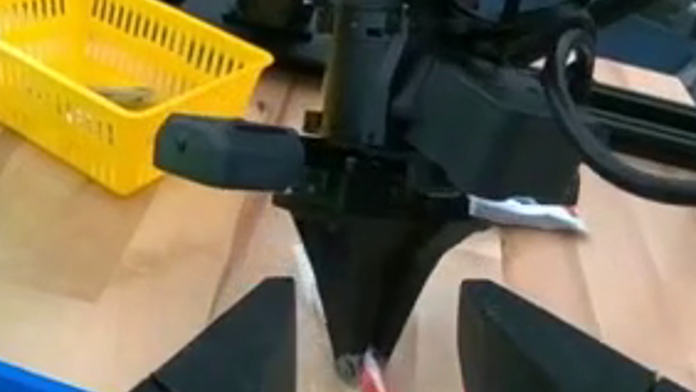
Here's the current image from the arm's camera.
I wonder if point [109, 171] is further away from the camera than point [499, 302]. Return a boolean. -> true
I wonder if point [408, 329] is further away from the camera than point [536, 390]. Return a boolean. -> true
I wonder if point [586, 294] is further away from the camera than point [413, 348]. Return a boolean. -> true
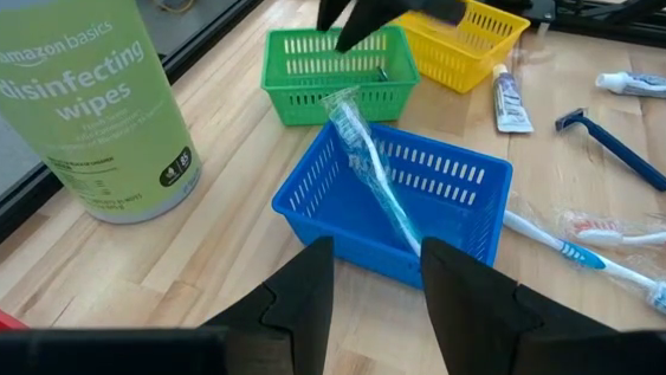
I wonder if point [328, 60] is further away from the camera than the wrapped toothbrush at [370, 176]. Return a boolean. -> true
I wonder if point [196, 62] is further away from the camera than point [99, 181]. Return a boolean. -> true
I wonder if point [305, 172] is further away from the camera than point [428, 359]. Return a boolean. -> true
